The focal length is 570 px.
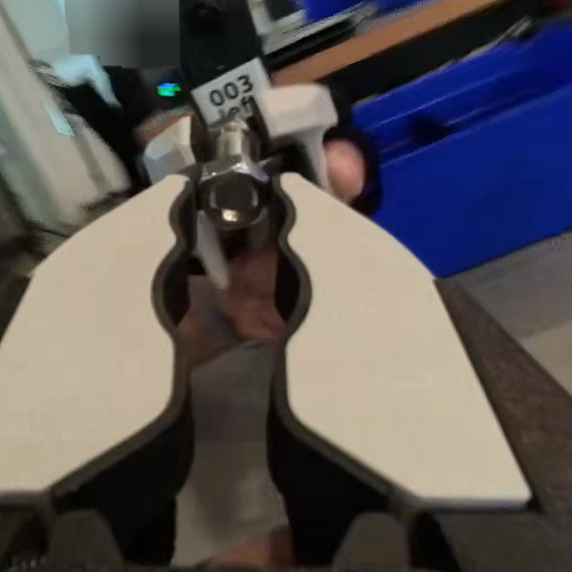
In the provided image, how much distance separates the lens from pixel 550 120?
368 mm

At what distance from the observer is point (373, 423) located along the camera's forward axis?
74 mm

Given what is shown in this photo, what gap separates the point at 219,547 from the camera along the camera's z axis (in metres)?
0.295

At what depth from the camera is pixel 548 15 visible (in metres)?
0.906

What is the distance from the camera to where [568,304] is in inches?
13.90

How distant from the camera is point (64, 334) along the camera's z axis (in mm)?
81

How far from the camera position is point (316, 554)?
26.6cm
